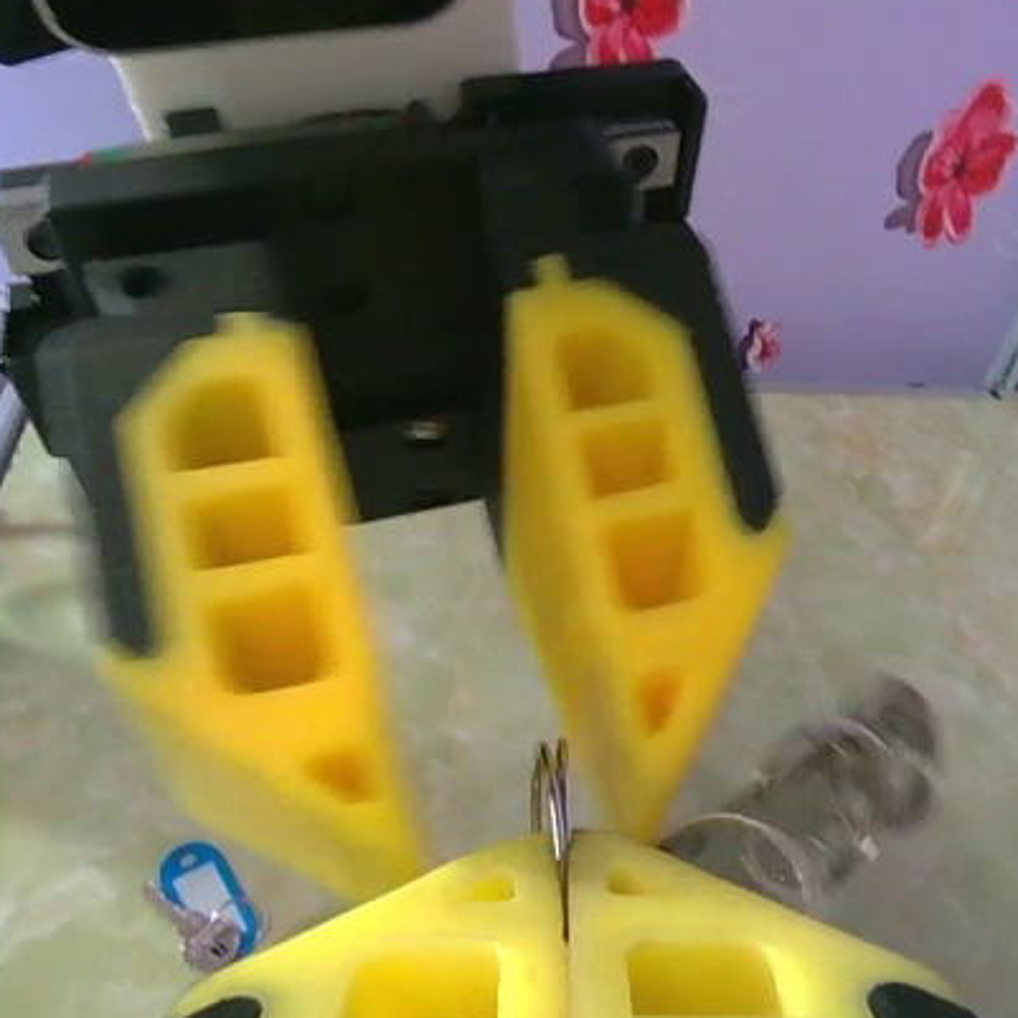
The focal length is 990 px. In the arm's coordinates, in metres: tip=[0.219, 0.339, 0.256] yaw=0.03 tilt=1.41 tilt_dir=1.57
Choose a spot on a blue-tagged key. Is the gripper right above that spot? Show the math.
Blue-tagged key: at (201, 899)
Where the gripper would land: below the picture
Error right in the picture: about -0.082 m
Error up in the picture: about 0.145 m
Picture right, in the arm's axes = (cos(yaw), sin(yaw)) = (cos(0.03), sin(0.03)) = (1.000, 0.030)
Picture up, in the arm's axes = (-sin(yaw), cos(yaw)) = (-0.030, 1.000)
Move = error right * picture right + error up * picture up = -0.082 * (1.000, 0.030) + 0.145 * (-0.030, 1.000) = (-0.086, 0.143) m
Goal = tip + move = (0.219, 0.339) + (-0.086, 0.143) = (0.133, 0.482) m
Length of the move = sqrt((-0.086)^2 + 0.143^2) = 0.167 m
Lined up (within 0.02 m)? 0.167 >= 0.02, so no
